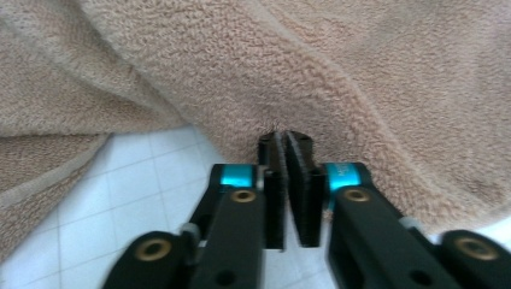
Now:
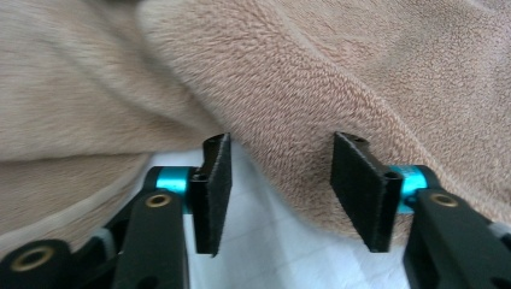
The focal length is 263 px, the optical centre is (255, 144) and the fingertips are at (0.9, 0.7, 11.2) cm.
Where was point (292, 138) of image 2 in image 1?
[244, 116]
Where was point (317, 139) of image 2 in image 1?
[270, 118]
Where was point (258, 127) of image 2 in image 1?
[209, 106]
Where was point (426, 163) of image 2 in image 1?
[386, 149]
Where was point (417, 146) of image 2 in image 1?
[379, 130]
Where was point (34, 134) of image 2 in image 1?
out of view
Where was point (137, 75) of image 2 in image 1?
[81, 49]
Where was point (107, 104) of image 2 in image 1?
[57, 80]
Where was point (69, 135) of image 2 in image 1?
[15, 113]
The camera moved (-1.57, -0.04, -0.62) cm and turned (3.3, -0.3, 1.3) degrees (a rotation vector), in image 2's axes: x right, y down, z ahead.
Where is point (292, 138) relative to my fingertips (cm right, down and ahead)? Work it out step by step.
Match in image 1: (244, 116)
Lens distortion: small
Corrected for the turn = (244, 116) rotated by (-3.3, 0.3, -1.3) degrees = (245, 131)
Disparity in x = 245 - 292 = -47 px
Pixels from centre = 245 - 255 = -10 px
Depth = (focal length * move right - pixels from centre * move ahead) / disparity = (263 * (-1.57) - (-10) * (-0.62)) / (-47) = (-412.91 - 6.2) / (-47) = -419.11 / (-47) = 8.9 cm
Right of the camera = (x - centre x) * depth / focal length = (292 - 255) * 8.9 / 263 = 1.3 cm
Down from the camera = (y - centre y) * depth / focal length = (138 - 144) * 8.9 / 263 = -0.2 cm
From the fingertips = (right, down, depth) - fingertips = (1.3, -0.2, 8.9) - (0.9, 0.7, 11.2) = (0.4, -0.9, -2.3) cm
Is that point where the fingertips would close? maybe
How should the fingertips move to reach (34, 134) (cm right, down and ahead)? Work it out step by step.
Match in image 1: out of view, so can't triangulate
Depth ~ 13.5 cm
Right of the camera ~ -11.5 cm
Down from the camera ~ -0.5 cm
From the fingertips = (right, down, depth) - fingertips = (-11.5, -0.5, 13.5) - (0.9, 0.7, 11.2) = (-12.4, -1.2, 2.3) cm
Is that point where the fingertips would close? no
